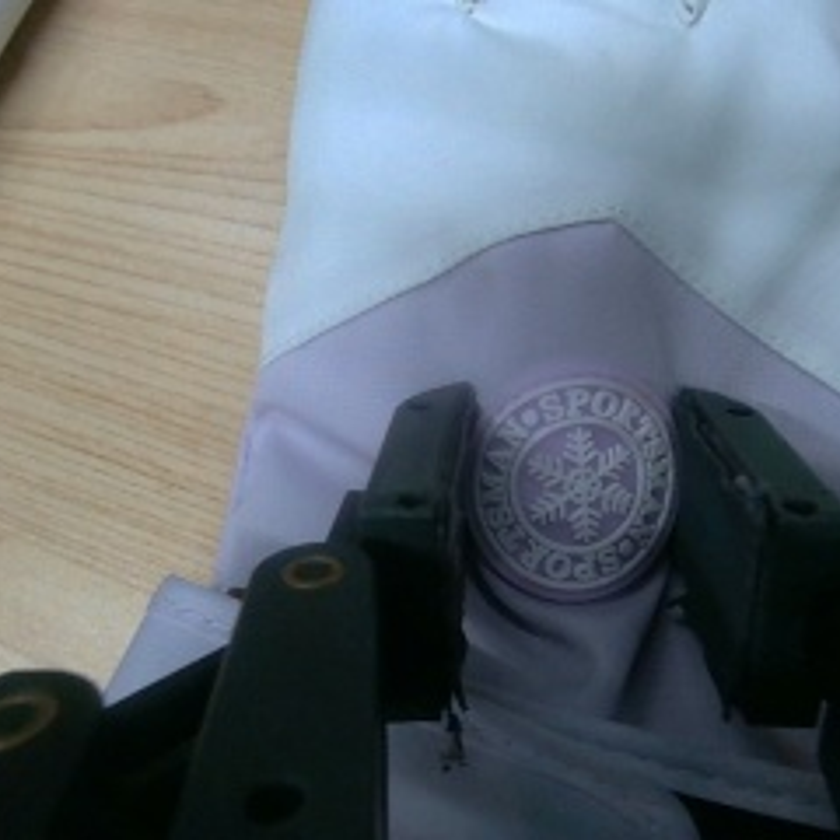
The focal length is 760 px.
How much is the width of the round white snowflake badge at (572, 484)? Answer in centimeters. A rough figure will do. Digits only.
2
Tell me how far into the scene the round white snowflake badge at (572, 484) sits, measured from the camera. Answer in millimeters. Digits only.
91
